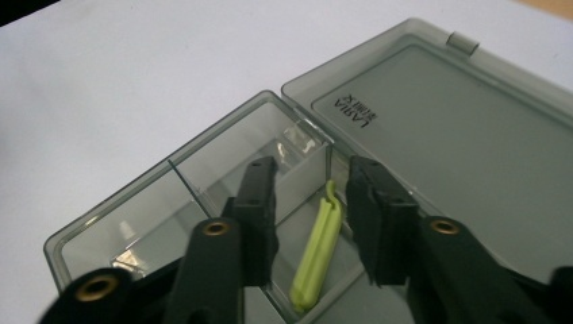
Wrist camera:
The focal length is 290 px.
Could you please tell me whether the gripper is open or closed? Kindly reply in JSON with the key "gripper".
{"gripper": "open"}
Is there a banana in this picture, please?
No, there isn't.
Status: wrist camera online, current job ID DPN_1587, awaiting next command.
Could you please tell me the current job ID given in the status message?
The current job ID is DPN_1587.
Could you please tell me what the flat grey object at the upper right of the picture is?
The lid of a plastic case.
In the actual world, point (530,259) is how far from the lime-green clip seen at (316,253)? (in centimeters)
Approx. 10.1 cm
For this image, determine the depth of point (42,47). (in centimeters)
Approx. 27.9 cm
